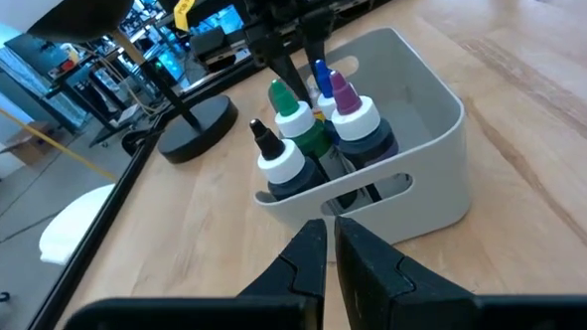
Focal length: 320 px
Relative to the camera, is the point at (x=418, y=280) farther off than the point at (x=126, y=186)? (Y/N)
N
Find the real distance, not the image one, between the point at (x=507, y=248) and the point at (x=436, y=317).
Around 194 millimetres
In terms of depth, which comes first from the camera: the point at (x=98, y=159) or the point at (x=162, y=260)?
The point at (x=162, y=260)
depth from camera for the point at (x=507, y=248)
Around 198 millimetres
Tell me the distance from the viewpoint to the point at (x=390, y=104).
Around 361 millimetres
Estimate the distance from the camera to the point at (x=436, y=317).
Around 44 millimetres
